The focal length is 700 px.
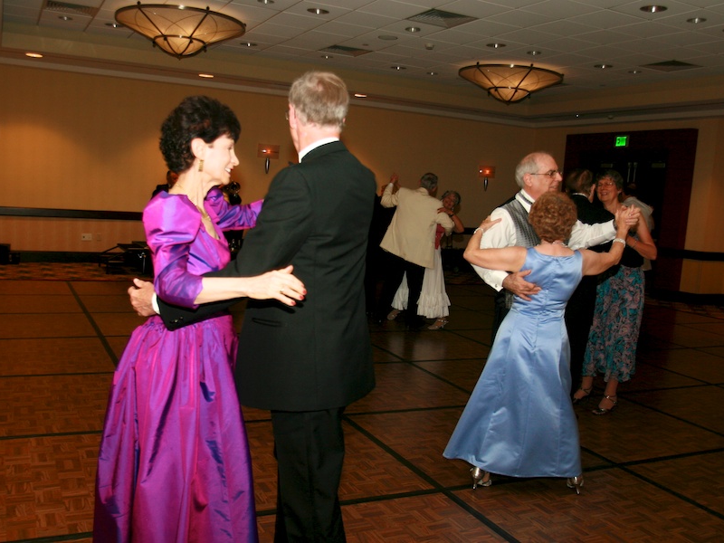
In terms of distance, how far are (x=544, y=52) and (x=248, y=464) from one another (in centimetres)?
811

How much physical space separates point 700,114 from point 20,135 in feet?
34.5

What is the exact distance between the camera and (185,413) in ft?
6.55

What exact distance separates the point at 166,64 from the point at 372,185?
8.97 meters

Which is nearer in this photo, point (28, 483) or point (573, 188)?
point (28, 483)

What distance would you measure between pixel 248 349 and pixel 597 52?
8.06m

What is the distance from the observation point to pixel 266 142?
12.1 m

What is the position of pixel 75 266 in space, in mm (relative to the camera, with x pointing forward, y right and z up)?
(10543, -4386, 76)

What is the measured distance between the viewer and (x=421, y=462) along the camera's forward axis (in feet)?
12.0

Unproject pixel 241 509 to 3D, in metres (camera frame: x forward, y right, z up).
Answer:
(2.05, -0.36, -0.71)

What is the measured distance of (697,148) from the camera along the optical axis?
11.7m

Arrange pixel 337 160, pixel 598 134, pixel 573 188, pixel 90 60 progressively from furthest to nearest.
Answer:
pixel 598 134 → pixel 90 60 → pixel 573 188 → pixel 337 160

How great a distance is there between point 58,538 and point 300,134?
180cm

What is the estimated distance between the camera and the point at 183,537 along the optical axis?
2.00 metres

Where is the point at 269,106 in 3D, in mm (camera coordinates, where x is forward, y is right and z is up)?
(12003, -1607, 2859)

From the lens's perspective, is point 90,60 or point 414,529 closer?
point 414,529

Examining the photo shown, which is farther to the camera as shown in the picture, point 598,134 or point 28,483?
point 598,134

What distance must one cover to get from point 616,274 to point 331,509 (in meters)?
3.48

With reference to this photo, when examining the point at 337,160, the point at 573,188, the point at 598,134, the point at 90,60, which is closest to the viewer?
the point at 337,160

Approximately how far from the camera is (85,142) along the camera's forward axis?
1084 centimetres

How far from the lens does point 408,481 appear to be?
3376 millimetres

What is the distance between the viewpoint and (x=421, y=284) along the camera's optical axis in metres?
7.30

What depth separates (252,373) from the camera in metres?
2.02
